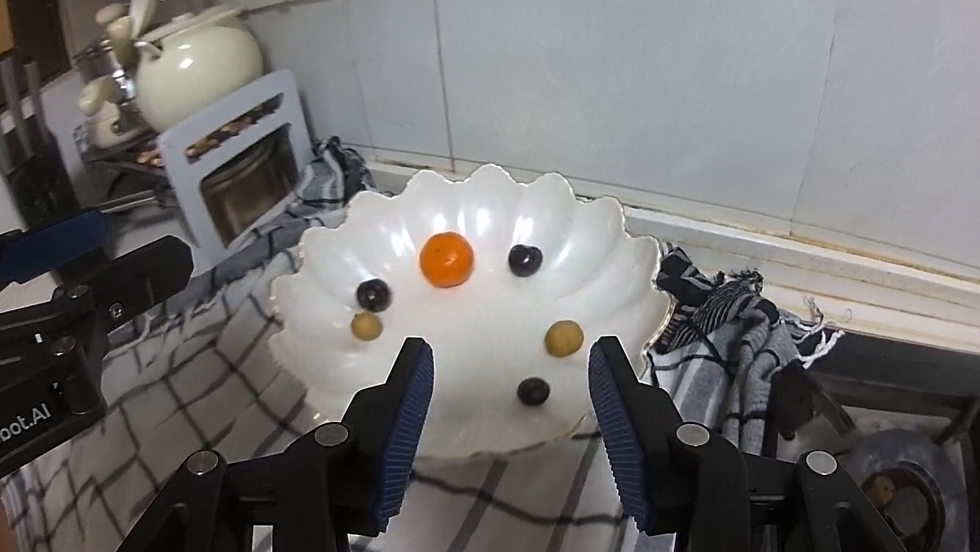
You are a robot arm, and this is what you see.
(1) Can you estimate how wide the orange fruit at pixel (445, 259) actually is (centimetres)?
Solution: 4.6 centimetres
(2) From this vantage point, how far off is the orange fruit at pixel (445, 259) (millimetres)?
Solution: 366 millimetres
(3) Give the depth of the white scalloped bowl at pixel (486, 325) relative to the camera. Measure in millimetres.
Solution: 348 millimetres
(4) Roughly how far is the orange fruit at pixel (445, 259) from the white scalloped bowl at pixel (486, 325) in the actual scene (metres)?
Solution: 0.064 metres
